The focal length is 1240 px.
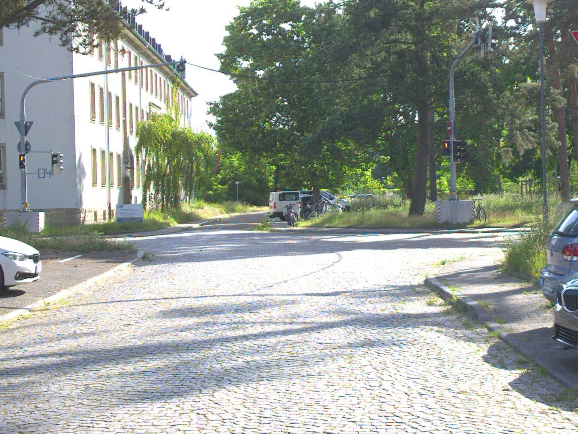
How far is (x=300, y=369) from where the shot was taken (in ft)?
34.8

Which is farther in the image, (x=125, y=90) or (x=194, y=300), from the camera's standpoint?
(x=125, y=90)

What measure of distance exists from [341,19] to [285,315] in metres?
42.7

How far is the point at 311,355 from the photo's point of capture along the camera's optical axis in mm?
11496

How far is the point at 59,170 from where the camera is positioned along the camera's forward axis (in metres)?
60.9

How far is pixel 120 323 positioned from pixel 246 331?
208cm

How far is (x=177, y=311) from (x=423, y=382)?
6834 millimetres

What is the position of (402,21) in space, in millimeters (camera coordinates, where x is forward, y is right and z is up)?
(53655, 4949, 8413)

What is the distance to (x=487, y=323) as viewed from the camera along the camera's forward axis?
576 inches

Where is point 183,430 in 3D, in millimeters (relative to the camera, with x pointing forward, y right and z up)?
(7905, -672, -1351)

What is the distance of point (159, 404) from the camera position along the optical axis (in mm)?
9079

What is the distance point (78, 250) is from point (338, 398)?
24.2 meters

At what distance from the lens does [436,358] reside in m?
11.4

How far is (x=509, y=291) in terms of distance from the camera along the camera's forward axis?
57.1ft

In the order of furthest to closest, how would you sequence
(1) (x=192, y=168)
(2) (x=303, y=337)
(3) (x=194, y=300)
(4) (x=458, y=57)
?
1. (1) (x=192, y=168)
2. (4) (x=458, y=57)
3. (3) (x=194, y=300)
4. (2) (x=303, y=337)

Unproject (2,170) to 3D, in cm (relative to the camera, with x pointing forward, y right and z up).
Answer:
(6404, -1478, 236)

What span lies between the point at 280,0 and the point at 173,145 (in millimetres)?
13493

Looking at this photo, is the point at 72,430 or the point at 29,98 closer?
the point at 72,430

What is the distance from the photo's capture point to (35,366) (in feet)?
37.0

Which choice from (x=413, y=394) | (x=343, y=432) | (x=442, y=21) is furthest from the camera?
(x=442, y=21)

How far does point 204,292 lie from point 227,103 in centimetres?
5061

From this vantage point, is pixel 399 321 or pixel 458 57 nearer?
pixel 399 321

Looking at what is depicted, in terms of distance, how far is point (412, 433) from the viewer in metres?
7.80
